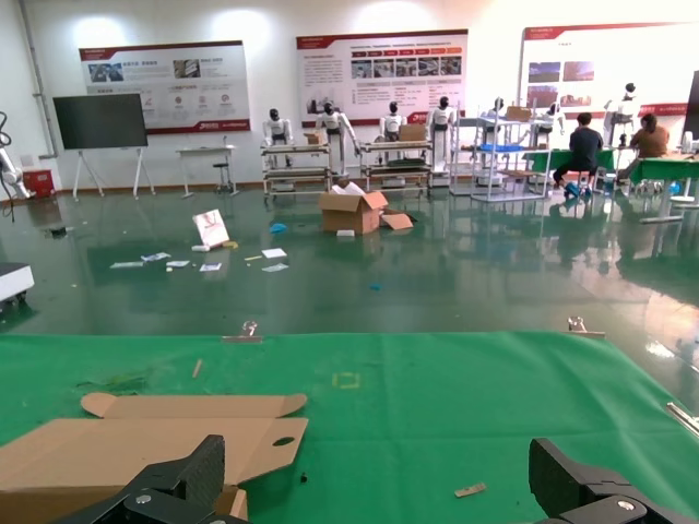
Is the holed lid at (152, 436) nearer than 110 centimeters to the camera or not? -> yes
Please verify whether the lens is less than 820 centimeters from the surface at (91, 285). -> yes
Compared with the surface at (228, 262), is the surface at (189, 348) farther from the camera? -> no
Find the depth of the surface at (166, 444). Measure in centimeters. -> 47.8 centimeters
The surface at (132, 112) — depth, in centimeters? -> 710.1 centimeters
